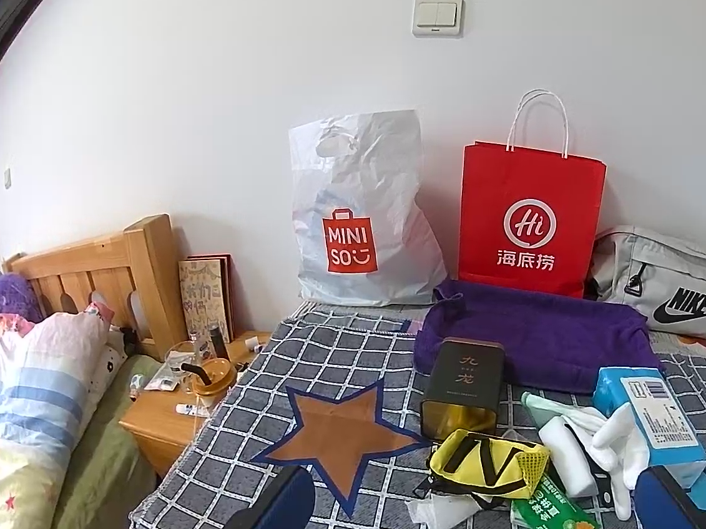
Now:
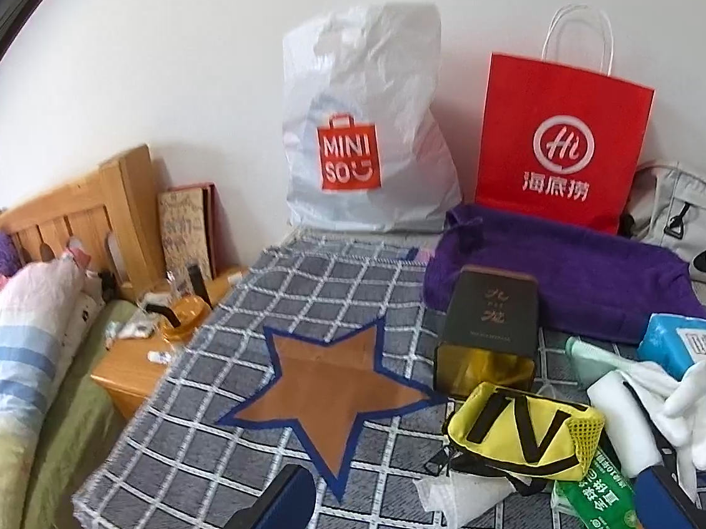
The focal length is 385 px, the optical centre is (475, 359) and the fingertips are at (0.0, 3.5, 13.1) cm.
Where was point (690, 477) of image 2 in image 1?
[623, 496]
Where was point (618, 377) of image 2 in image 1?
[561, 420]
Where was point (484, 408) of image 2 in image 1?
[457, 447]
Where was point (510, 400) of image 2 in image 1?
[477, 442]
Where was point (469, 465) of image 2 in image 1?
[446, 489]
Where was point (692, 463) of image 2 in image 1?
[624, 485]
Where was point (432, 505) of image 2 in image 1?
[419, 519]
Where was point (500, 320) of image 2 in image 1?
[470, 381]
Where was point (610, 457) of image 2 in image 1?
[554, 481]
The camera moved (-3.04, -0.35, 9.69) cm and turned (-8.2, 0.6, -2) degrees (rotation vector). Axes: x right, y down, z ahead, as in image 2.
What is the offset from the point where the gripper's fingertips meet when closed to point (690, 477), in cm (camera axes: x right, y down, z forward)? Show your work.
In image 1: (623, 496)
Lens distortion: too large to triangulate
Depth by eye ~ 24.8 cm
Right of the camera ~ 16.2 cm
Down from the camera ~ 8.9 cm
From the fingertips = (right, down, depth) - fingertips = (16.2, 8.9, 24.8) - (0.0, 3.5, 13.1) = (16.2, 5.4, 11.7) cm
Between the fingers? no
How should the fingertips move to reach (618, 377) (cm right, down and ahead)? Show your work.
In image 1: (561, 420)
Lens distortion: too large to triangulate
Depth by eye ~ 28.3 cm
Right of the camera ~ 11.1 cm
Down from the camera ~ 1.4 cm
From the fingertips = (right, down, depth) - fingertips = (11.1, 1.4, 28.3) - (0.0, 3.5, 13.1) = (11.1, -2.1, 15.2) cm
Between the fingers? no
